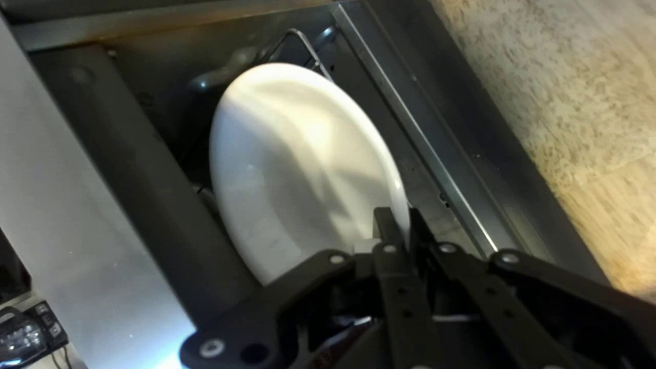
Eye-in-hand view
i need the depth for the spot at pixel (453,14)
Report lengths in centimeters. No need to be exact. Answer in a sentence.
Looking through the camera, the spot at pixel (453,14) is about 23 cm away.
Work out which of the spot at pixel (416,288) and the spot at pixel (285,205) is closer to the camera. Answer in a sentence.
Depth-wise, of the spot at pixel (416,288) and the spot at pixel (285,205), the nearer is the spot at pixel (416,288).
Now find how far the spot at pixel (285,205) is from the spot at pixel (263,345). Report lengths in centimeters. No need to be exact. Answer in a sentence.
The distance separating the spot at pixel (263,345) and the spot at pixel (285,205) is roughly 14 cm.
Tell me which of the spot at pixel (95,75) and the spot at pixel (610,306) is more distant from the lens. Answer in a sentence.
As for the spot at pixel (95,75) and the spot at pixel (610,306), the farther away is the spot at pixel (95,75).
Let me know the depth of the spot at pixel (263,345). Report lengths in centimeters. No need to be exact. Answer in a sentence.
Looking through the camera, the spot at pixel (263,345) is about 9 cm away.
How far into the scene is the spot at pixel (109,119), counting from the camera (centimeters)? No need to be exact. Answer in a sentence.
The range from the camera to the spot at pixel (109,119) is 13 cm.
